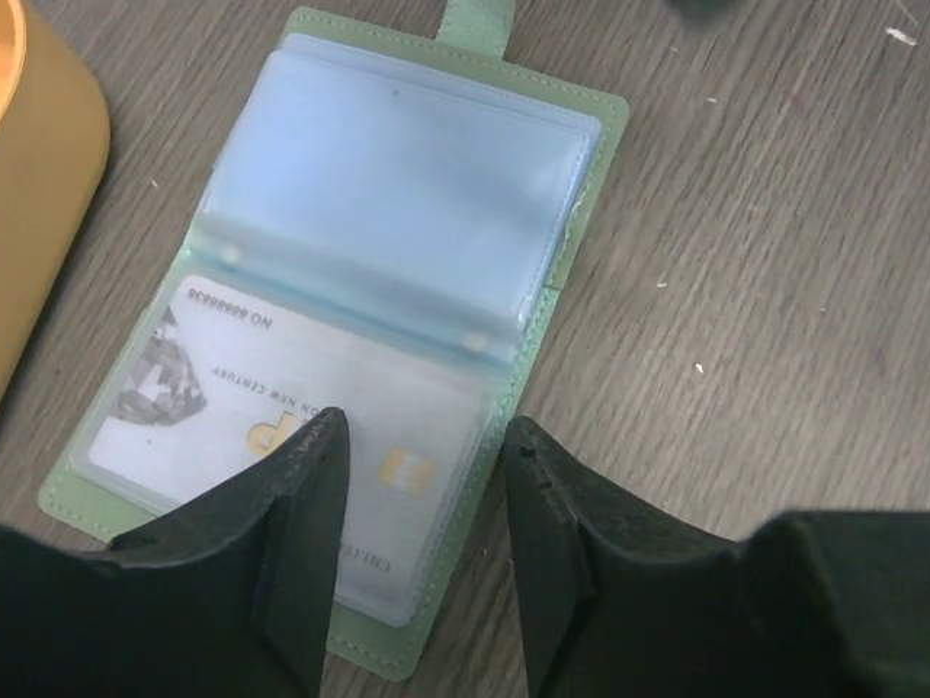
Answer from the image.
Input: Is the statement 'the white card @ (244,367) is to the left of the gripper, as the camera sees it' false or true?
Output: true
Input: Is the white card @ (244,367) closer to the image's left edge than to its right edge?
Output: yes
